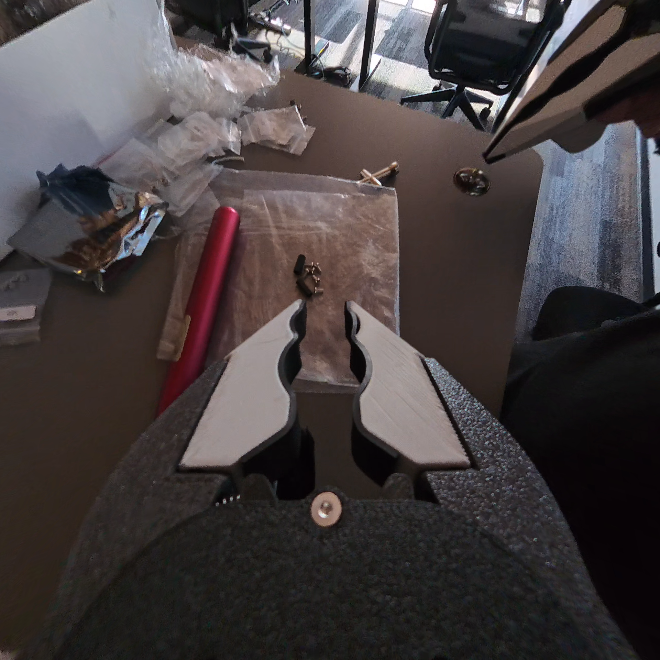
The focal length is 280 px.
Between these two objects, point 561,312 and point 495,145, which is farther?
point 561,312

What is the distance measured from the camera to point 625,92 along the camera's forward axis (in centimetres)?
17.4

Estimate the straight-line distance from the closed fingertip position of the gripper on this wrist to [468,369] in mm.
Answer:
116

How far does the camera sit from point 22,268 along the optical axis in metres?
0.208

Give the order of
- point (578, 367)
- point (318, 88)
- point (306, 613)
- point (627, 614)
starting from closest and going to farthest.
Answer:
point (306, 613) < point (627, 614) < point (578, 367) < point (318, 88)

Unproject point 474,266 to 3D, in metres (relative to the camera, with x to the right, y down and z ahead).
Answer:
(0.120, -0.053, 0.230)

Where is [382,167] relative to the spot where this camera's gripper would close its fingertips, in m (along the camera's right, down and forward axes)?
(0.050, -0.141, 0.112)

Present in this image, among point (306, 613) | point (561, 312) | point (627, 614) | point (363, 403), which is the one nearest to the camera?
point (306, 613)

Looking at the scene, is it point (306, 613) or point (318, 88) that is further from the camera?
point (318, 88)

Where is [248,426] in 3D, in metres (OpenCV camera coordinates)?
(-0.021, 0.025, 0.072)

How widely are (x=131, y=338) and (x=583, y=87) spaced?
1.162 ft

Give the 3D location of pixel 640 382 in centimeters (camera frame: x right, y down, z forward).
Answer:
(16.2, 2.7, 14.5)

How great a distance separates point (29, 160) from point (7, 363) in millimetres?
142

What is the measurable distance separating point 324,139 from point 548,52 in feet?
11.822

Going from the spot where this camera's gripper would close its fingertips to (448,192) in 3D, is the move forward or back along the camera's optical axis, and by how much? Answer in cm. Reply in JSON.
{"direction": "forward", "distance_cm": 10.4}

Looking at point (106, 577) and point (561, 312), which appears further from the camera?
point (561, 312)

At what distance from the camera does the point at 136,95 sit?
0.237m

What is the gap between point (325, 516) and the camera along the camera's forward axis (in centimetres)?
5.2

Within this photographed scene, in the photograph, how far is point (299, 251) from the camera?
22.5 cm

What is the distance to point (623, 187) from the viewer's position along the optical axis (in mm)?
1820

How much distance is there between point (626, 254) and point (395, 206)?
2.188 metres

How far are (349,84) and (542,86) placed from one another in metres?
2.459

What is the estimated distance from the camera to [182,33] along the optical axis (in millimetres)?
2046

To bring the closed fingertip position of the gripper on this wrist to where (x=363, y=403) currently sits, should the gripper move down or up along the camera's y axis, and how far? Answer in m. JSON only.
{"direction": "down", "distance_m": 0.035}

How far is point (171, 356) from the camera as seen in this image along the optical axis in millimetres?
188

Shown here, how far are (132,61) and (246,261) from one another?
0.187m

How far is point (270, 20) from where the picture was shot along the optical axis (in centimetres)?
225.6
